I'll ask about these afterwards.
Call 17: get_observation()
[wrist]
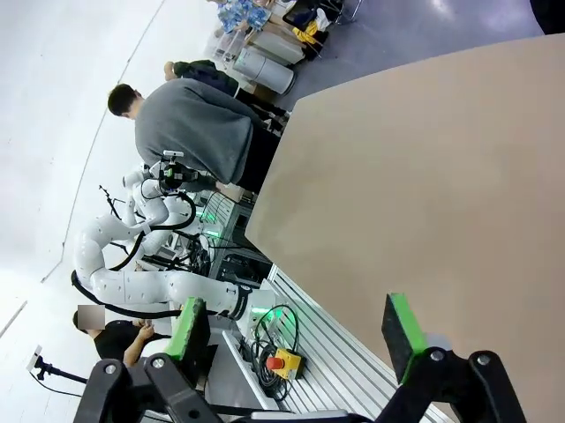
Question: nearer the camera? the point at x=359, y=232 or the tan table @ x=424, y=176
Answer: tan table @ x=424, y=176

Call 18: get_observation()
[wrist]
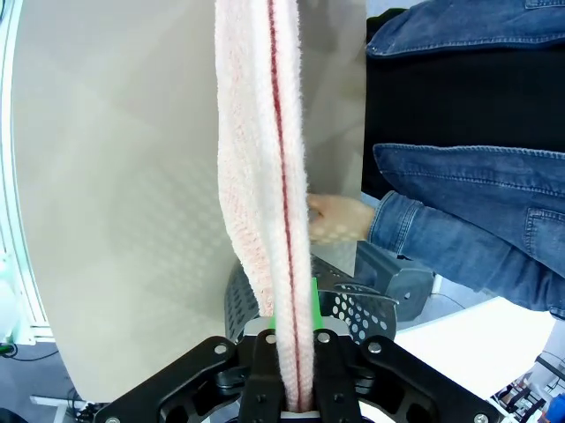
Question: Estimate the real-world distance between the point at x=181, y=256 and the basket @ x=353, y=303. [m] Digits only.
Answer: 0.29

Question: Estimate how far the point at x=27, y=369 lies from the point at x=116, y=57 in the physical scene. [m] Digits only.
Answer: 1.89

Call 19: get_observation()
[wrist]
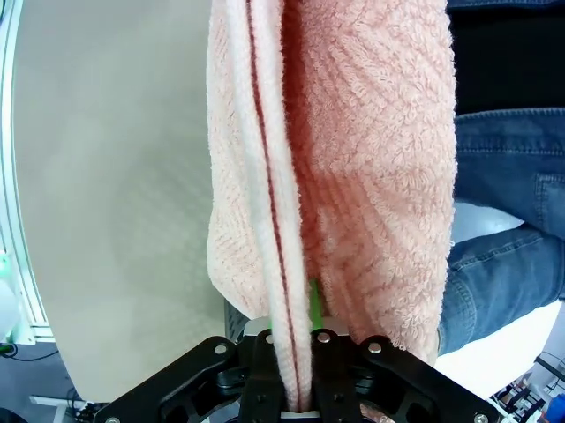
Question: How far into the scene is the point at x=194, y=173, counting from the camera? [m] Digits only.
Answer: 0.48

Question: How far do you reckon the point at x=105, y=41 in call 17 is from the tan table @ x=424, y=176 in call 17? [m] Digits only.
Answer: 4.36

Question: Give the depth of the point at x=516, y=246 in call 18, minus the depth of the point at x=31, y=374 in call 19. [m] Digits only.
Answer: -0.99

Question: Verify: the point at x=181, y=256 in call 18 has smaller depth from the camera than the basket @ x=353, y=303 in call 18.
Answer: No

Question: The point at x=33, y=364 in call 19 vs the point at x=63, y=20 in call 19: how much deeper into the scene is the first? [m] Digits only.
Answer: 0.94

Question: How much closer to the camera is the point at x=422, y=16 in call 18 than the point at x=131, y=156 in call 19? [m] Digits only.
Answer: 0.09

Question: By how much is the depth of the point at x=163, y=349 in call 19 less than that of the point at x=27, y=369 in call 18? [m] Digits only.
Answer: 0.73

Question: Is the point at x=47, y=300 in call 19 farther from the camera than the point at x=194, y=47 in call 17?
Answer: No

